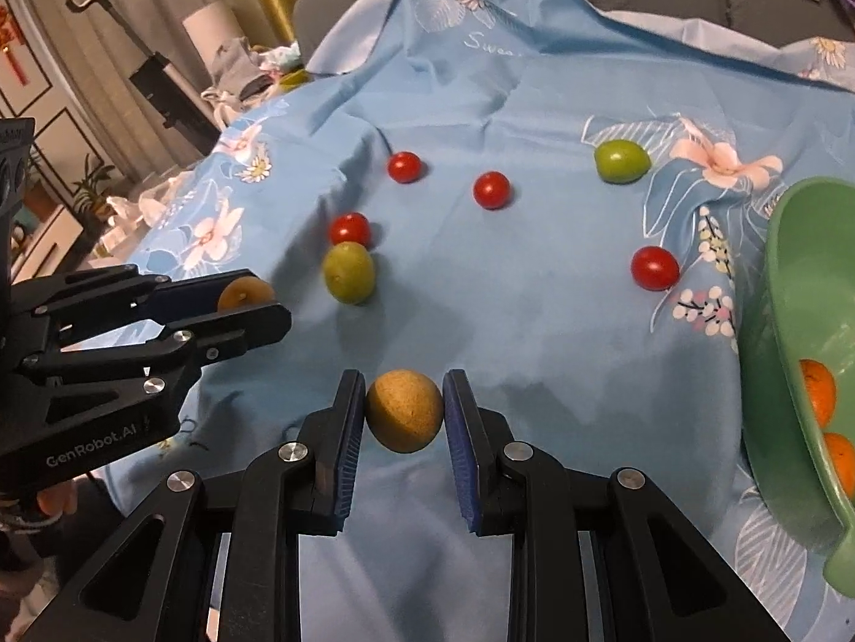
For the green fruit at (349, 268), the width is 32 millimetres.
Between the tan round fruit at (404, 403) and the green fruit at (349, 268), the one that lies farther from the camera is the green fruit.
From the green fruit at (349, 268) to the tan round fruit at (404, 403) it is 142 millimetres.
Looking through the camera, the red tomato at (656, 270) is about 181 millimetres away.
